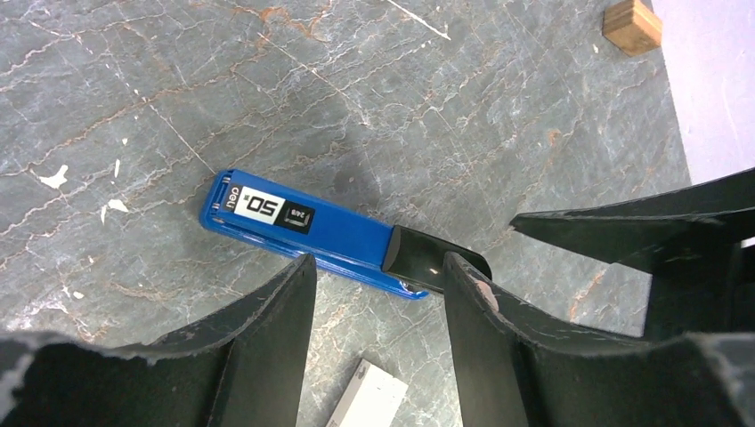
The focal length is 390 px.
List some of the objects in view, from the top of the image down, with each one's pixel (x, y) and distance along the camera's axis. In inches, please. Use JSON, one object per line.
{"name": "wooden block", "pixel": [629, 25], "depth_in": 14.9}
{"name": "blue stapler", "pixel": [403, 261], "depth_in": 7.5}
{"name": "white rectangular block", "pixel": [373, 396], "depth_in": 8.9}

